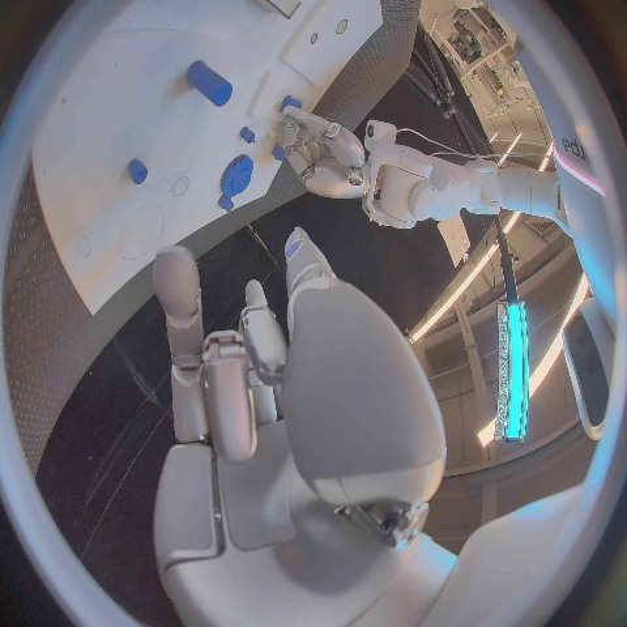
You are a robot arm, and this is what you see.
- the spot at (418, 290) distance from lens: 42 inches
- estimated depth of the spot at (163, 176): 5 inches
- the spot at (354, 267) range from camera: 44 inches
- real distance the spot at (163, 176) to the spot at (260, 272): 39 inches
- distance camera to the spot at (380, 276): 43 inches
